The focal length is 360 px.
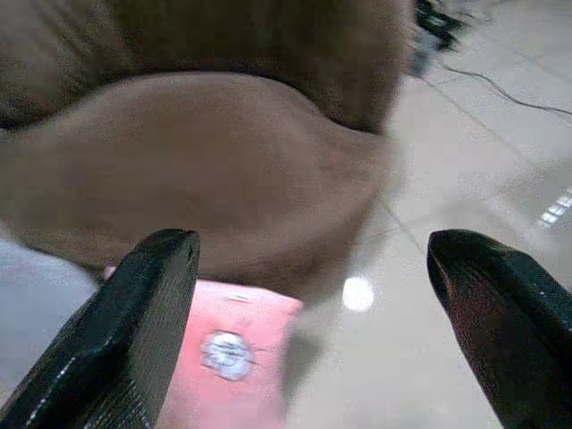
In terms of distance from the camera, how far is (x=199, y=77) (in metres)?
0.833

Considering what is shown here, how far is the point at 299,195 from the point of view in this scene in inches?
23.93

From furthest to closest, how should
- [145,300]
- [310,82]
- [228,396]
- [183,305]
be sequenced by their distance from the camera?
[310,82]
[228,396]
[183,305]
[145,300]

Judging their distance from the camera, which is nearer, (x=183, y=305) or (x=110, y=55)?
(x=183, y=305)

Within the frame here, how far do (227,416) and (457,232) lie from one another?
2.000ft

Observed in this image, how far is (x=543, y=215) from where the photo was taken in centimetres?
104.9

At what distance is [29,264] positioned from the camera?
0.550 meters

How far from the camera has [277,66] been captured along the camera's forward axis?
0.830 meters

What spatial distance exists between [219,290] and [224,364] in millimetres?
106

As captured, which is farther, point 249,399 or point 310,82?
point 310,82

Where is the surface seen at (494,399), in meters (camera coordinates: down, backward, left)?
(0.039, -0.076, -0.044)

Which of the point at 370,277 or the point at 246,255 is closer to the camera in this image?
the point at 246,255

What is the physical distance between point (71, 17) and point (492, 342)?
0.891 metres

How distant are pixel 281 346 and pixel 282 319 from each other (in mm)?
49

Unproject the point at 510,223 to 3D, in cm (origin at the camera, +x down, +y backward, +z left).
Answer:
(3.5, -103.1, -64.2)

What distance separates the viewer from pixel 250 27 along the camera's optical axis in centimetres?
79.5

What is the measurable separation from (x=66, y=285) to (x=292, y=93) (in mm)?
578

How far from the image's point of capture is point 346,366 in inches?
31.15

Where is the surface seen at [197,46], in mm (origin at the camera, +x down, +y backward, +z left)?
(-377, -823, 202)

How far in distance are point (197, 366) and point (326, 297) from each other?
0.423 m

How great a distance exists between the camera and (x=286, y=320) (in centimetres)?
52.3

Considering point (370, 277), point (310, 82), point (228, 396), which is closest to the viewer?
point (228, 396)

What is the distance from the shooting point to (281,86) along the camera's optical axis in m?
0.831
